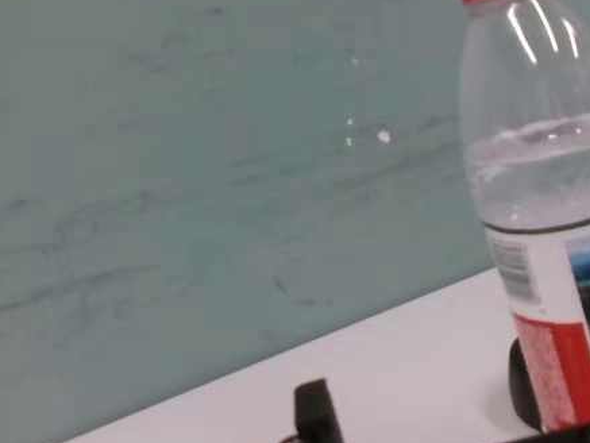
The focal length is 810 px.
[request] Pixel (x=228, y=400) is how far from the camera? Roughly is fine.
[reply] 537 millimetres from the camera.
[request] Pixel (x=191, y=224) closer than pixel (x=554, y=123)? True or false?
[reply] False
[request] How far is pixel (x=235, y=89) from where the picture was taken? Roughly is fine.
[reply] 547 millimetres from the camera.
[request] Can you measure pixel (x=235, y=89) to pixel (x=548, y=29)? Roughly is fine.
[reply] 296 millimetres
